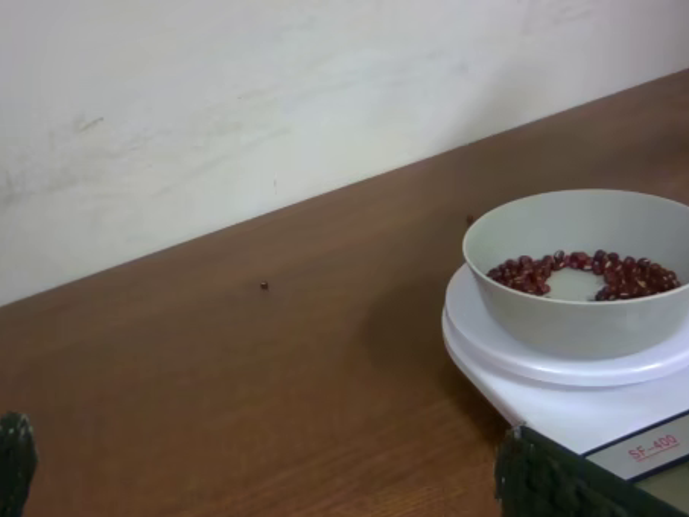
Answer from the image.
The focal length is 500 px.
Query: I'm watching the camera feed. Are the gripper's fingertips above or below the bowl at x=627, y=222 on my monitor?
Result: The gripper's fingertips appear below the bowl at x=627, y=222 in the picture.
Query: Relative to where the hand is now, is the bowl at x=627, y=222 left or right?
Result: Going by the photo, right.
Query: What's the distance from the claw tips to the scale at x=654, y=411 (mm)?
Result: roughly 235 mm
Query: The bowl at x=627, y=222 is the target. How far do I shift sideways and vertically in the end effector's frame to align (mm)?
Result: Go 212 mm to the right and 29 mm down.
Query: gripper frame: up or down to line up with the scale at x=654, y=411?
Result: Move down.
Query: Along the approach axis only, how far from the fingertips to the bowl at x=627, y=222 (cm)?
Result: Estimated 20.7 cm.
